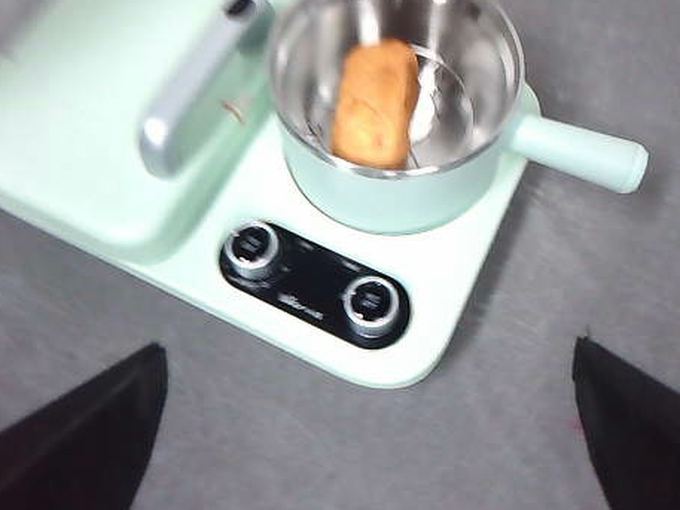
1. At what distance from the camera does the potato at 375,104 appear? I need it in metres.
0.394
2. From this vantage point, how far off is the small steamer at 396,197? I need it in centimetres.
39.7
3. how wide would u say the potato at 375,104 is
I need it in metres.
0.047
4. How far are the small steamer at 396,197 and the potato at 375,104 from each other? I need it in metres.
0.056
